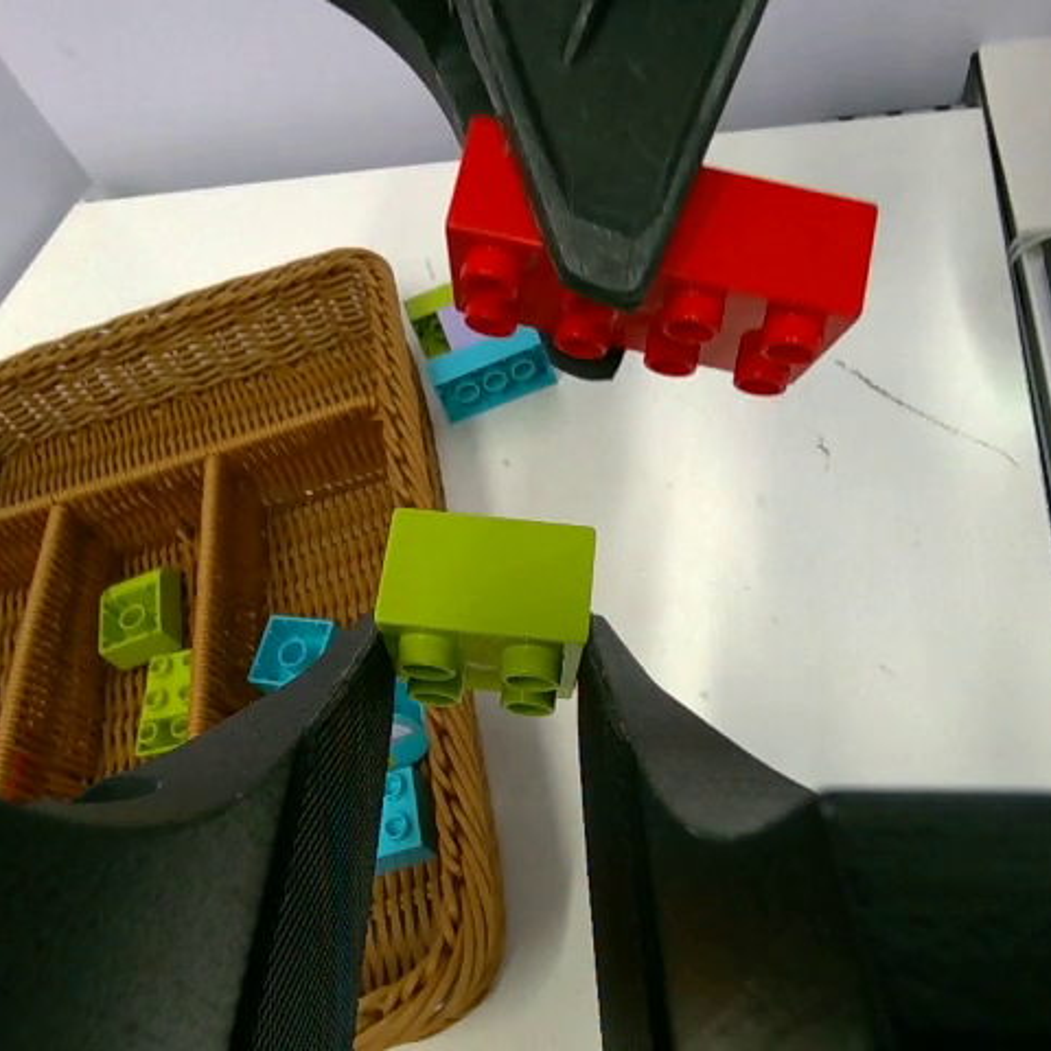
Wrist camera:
Can you measure the red lego at (758, 285) to the green brick at (482, 596)? (in inches) Answer in JSON.
Answer: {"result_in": 2.5}
What width must the gripper clear to close on the green brick at (482, 596)? (in inches) Answer in JSON.
Answer: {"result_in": 1.2}
I want to know how far the wicker tray is from the camera. (in inches) Answer in JSON.
Answer: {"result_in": 20.3}
